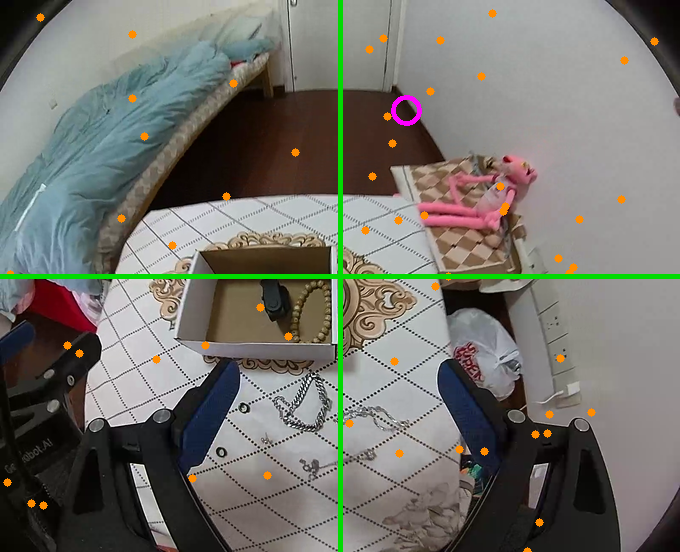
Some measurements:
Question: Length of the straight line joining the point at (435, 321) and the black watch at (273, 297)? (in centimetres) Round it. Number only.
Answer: 21

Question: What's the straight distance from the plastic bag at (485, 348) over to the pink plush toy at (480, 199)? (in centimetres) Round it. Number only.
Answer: 45

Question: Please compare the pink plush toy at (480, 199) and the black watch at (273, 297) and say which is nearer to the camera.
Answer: black watch

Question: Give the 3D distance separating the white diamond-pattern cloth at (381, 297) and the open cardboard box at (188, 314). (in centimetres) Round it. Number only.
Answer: 25

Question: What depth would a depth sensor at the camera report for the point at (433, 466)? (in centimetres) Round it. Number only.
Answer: 24

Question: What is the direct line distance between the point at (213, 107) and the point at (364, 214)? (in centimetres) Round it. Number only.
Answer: 94

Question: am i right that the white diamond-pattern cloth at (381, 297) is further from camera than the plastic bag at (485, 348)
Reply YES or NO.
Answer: NO

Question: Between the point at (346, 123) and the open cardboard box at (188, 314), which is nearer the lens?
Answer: open cardboard box at (188, 314)

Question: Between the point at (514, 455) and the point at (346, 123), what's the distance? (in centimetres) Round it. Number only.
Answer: 178

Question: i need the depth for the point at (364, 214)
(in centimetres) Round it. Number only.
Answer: 42

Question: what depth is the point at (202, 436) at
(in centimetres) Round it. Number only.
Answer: 7

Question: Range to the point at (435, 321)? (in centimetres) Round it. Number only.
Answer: 33

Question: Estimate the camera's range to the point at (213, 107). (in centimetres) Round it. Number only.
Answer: 81

